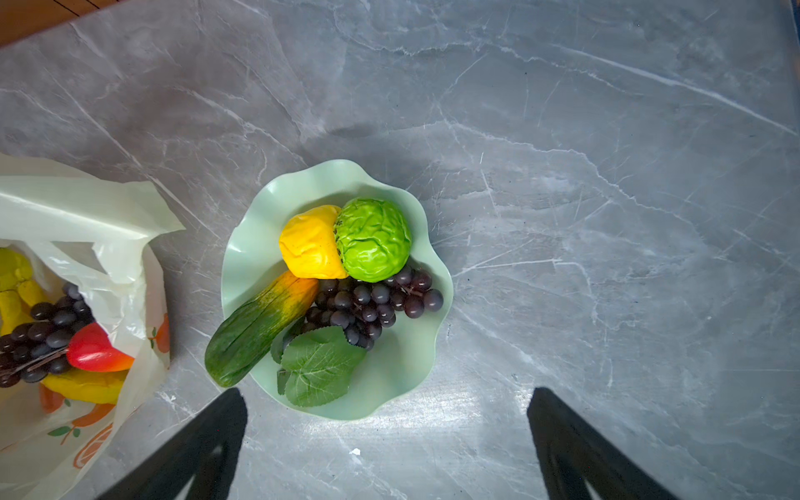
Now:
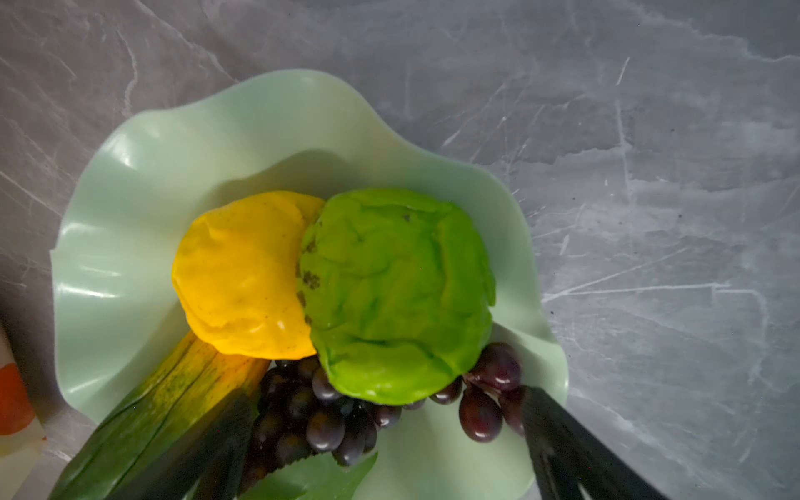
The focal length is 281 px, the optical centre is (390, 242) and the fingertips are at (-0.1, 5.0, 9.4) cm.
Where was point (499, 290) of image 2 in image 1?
[417, 241]
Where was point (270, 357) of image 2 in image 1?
[321, 277]
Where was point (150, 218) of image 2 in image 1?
[271, 219]
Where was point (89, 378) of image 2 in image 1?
[230, 294]
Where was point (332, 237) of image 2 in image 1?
[347, 209]
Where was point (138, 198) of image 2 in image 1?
[270, 208]
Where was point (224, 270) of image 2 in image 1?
[305, 229]
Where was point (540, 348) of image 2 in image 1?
[437, 268]
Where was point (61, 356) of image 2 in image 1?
[223, 281]
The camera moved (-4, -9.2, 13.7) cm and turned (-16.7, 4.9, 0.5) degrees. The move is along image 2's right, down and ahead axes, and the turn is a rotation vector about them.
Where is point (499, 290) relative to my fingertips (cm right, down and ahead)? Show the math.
Match in image 1: (417, 241)
Lens distortion: small
With the camera's turn undone = (417, 241) rotated by (16.7, -4.9, -0.5) degrees = (393, 157)
Shift in y = 157 - 290 = -133 px
Pixels from centre = 157 - 242 = -85 px
Depth = (focal length · move down - pixels from centre · move ahead) / shift = (281 · (-9.2) - (-85) · 13.7) / (-133) = (-2585.2 - (-1164.5)) / (-133) = -1420.7 / (-133) = 10.7 cm
Right of the camera = (x - centre x) · depth / focal length = (499 - 390) · 10.7 / 281 = 4.2 cm
Down from the camera = (y - centre y) · depth / focal length = (290 - 242) · 10.7 / 281 = 1.8 cm
Offset = (right, down, depth) - fingertips = (4.2, 1.8, 10.7) - (-0.1, 5.0, 9.4) = (4.3, -3.2, 1.3) cm
Would closing now pinch that exact spot? no
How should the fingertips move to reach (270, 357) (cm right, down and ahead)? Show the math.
Match in image 1: (321, 277)
Lens distortion: small
With the camera's turn undone = (321, 277) rotated by (16.7, -4.9, -0.5) degrees = (294, 195)
Shift in y = 195 - 357 = -162 px
Pixels from centre = 195 - 242 = -47 px
Depth = (focal length · move down - pixels from centre · move ahead) / shift = (281 · (-9.2) - (-47) · 13.7) / (-162) = (-2585.2 - (-643.9)) / (-162) = -1941.3 / (-162) = 12.0 cm
Right of the camera ≈ -5.1 cm
Down from the camera ≈ 4.6 cm
Offset = (right, down, depth) - fingertips = (-5.1, 4.6, 12.0) - (-0.1, 5.0, 9.4) = (-5.0, -0.4, 2.6) cm
Would closing now pinch that exact spot? no
